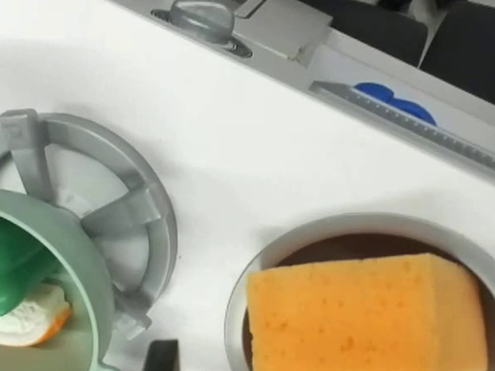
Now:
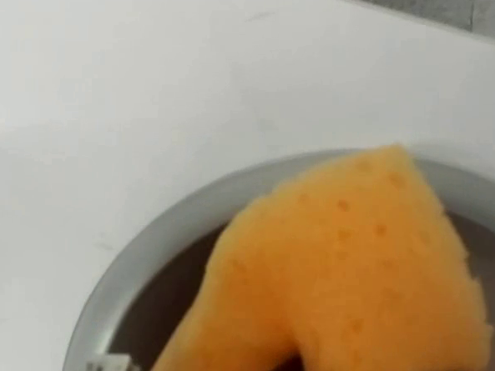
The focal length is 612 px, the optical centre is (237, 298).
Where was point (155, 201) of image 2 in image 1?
[294, 221]
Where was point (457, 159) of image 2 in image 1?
[453, 229]
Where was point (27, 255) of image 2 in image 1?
[220, 234]
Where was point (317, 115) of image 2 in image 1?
[386, 195]
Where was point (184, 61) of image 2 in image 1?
[322, 157]
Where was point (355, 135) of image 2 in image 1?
[403, 208]
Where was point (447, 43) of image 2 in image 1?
[459, 174]
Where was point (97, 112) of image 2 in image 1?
[271, 173]
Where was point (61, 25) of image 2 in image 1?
[259, 127]
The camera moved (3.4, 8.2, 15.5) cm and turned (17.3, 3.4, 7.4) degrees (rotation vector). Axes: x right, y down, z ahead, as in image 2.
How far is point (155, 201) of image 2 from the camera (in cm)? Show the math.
In image 1: (294, 221)
Lens distortion: small
Without the rotation = (294, 221) rotated by (-17.3, -3.4, -7.4) degrees = (259, 402)
Shift in y = 402 - 201 = 201 px
Pixels from centre = 402 - 298 = 104 px
Depth = (focal length * move down - pixels from centre * move ahead) / shift = (612 * 8.2 - 104 * 15.5) / 201 = (5018.4 - 1612) / 201 = 3406.4 / 201 = 16.9 cm
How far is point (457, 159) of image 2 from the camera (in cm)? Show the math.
In image 1: (453, 229)
Lens distortion: small
Without the rotation = (453, 229) rotated by (-17.3, -3.4, -7.4) degrees = (415, 390)
Shift in y = 390 - 159 = 231 px
Pixels from centre = 390 - 298 = 92 px
Depth = (focal length * move down - pixels from centre * move ahead) / shift = (612 * 8.2 - 92 * 15.5) / 231 = (5018.4 - 1426) / 231 = 3592.4 / 231 = 15.6 cm
